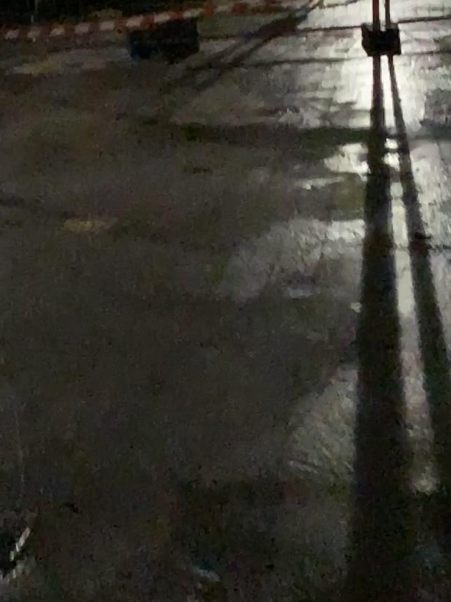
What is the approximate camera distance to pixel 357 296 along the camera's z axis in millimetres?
3895

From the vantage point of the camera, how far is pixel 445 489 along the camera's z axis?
8.75ft

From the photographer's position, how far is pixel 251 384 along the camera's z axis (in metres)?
3.28

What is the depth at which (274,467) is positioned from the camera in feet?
9.19

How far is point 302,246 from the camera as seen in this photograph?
4.40m

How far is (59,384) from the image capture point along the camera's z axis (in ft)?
10.9

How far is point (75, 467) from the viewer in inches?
112

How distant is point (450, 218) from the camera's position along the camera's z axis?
15.1 feet
